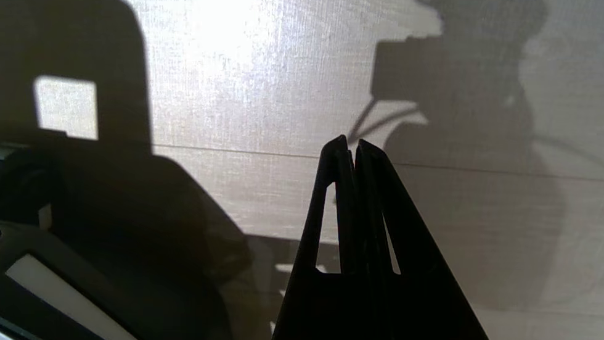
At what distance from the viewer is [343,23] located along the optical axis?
0.384 meters

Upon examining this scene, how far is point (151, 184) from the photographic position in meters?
0.476

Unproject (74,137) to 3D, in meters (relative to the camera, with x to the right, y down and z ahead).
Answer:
(-0.256, -0.037, 0.460)

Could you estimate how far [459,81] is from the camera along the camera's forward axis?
397 mm

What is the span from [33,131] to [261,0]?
11.83 inches

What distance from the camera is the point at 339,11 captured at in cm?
38.0

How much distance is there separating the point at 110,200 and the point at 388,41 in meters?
0.370

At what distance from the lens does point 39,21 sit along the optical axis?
0.410m

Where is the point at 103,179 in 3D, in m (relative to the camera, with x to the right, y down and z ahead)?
(-0.233, 0.011, 0.479)

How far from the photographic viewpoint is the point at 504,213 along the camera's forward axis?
0.453m

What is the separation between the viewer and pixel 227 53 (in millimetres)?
406

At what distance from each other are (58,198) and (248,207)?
0.218m

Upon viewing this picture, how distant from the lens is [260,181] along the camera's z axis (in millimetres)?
461

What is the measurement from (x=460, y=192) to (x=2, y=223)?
1.434 feet

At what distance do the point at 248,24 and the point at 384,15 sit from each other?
0.438 feet

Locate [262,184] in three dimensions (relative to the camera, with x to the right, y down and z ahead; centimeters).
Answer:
(-4.4, 1.6, 46.2)

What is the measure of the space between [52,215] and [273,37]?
321mm

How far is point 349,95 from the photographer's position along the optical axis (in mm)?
412
